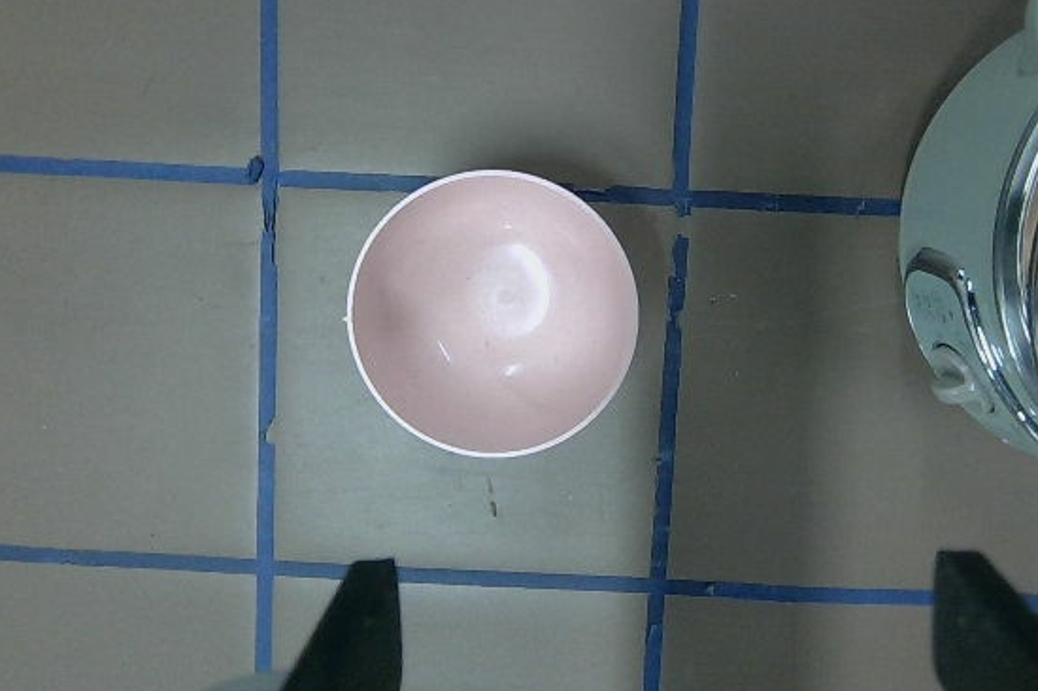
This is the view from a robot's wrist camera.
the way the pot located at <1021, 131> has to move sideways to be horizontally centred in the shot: left.
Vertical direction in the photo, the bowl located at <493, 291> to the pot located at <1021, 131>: up.
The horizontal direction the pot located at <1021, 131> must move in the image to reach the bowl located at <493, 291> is left.
